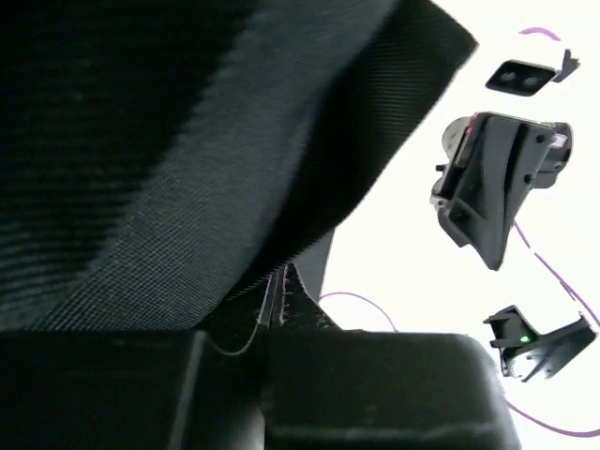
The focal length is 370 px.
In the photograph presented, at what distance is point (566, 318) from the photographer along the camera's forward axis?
0.469 metres

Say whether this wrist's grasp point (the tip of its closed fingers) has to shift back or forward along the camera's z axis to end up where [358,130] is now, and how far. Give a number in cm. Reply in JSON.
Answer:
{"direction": "back", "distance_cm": 4.7}

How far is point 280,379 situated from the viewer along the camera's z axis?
1.27 inches

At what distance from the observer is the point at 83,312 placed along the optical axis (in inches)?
2.95

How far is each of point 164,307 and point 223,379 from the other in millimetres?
47

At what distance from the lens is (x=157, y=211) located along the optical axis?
0.075 meters

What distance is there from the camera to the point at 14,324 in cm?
6.6

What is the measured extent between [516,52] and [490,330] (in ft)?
1.347

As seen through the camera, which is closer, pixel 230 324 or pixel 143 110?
pixel 143 110

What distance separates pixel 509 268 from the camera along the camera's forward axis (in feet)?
1.533

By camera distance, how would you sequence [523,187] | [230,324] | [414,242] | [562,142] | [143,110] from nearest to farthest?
[143,110], [230,324], [523,187], [562,142], [414,242]

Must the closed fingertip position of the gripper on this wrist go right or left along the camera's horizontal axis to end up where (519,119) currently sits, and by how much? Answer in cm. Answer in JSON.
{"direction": "right", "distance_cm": 19.4}

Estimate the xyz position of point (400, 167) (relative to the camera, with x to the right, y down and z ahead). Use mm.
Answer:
(222, -126, 757)

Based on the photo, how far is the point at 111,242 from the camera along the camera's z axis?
0.071 m

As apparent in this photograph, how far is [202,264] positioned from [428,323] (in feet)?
2.811

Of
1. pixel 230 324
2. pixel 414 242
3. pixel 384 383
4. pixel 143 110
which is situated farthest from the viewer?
pixel 414 242

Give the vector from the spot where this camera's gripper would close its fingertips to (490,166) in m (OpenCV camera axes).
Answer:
(0.169, -0.068, 0.153)

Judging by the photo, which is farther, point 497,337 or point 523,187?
point 497,337

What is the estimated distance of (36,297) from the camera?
0.221 ft

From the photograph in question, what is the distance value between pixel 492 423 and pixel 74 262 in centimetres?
7.0

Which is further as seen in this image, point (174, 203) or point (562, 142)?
point (562, 142)

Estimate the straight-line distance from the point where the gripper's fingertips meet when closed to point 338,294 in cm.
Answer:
77.9

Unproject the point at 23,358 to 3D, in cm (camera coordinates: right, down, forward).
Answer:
(-2.4, 1.2, 3.2)

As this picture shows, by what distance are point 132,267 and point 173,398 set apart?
5.1cm

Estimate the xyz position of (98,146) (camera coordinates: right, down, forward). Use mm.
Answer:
(-32, -14, 61)

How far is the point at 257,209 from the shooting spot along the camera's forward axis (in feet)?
0.327

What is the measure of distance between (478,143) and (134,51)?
321 mm
